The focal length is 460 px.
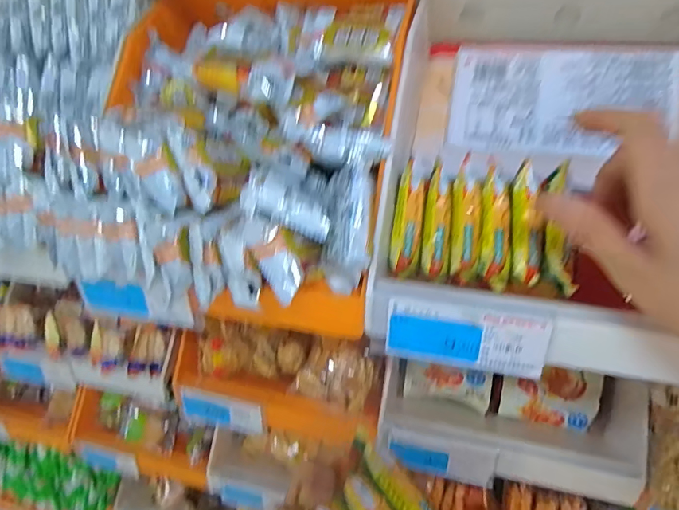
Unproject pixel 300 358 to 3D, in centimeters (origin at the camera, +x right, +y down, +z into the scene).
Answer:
(-4.0, 10.7, 47.6)

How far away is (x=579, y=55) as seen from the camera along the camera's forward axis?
36.4 cm

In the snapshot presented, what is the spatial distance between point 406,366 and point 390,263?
0.681ft

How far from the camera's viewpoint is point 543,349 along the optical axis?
10.16 inches

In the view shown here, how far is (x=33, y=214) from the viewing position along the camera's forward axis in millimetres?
313

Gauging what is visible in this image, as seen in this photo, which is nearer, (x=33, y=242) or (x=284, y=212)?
(x=284, y=212)

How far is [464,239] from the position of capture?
0.993ft

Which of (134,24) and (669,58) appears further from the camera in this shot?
(134,24)

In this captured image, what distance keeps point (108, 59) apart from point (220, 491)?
1.740 feet

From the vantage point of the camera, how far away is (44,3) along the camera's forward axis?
15.98 inches

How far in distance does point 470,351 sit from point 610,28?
0.921 feet

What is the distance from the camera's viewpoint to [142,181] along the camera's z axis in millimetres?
290

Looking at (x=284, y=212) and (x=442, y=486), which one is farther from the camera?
(x=442, y=486)

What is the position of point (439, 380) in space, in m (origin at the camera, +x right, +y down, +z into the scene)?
(0.101, 0.127, 0.470)

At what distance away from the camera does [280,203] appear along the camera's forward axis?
26.4 centimetres

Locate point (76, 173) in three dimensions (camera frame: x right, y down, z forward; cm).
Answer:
(-17.6, -5.4, 31.0)

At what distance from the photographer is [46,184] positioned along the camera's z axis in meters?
0.32

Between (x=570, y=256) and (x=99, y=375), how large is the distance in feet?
1.51

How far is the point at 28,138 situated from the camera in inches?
12.49

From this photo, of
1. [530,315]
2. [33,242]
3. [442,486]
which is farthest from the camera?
[442,486]

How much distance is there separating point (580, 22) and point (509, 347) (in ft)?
0.88

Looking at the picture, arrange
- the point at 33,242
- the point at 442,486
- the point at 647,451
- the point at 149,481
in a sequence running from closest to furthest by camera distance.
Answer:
the point at 33,242 → the point at 647,451 → the point at 442,486 → the point at 149,481

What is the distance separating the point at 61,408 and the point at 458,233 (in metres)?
0.66
